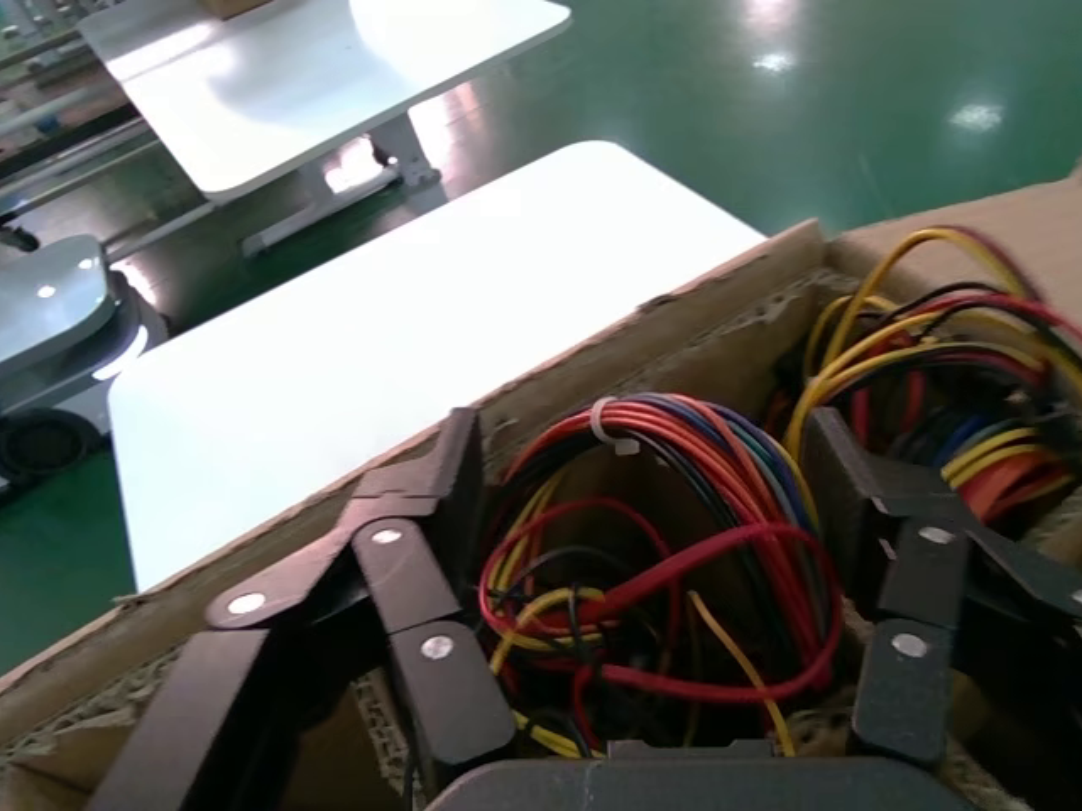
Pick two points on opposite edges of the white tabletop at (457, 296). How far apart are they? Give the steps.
Physical size ~ 59.3 cm
Endpoints: (120, 487), (669, 177)
Size in pixels = sqrt((669 - 120)**2 + (487 - 177)**2) = 630 px
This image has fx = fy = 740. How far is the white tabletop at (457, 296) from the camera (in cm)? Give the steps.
Depth = focal length * physical size / size in pixels = 740 * 59.3 / 630 = 69.7 cm
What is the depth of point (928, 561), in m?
0.108
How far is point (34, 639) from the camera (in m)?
1.330
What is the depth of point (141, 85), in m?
1.259
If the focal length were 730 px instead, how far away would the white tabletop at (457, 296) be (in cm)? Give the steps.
Depth = focal length * physical size / size in pixels = 730 * 59.3 / 630 = 68.7 cm
